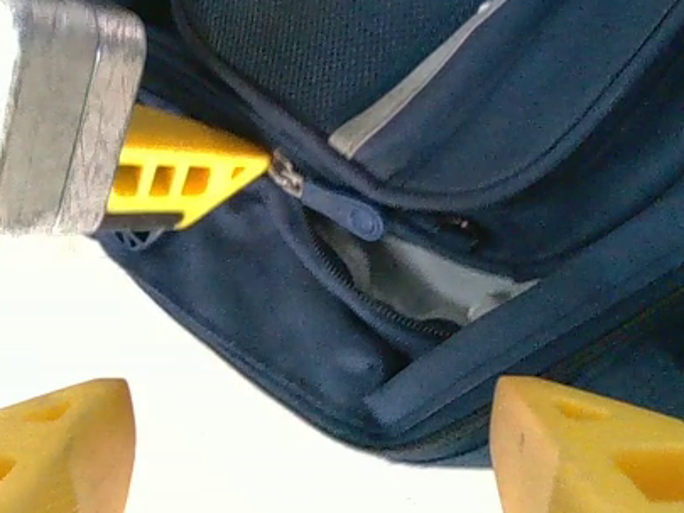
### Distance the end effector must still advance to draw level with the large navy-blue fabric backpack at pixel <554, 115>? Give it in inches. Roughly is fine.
Close to 4 in.

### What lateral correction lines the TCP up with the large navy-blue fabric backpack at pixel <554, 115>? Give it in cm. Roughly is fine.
Close to 6 cm right.

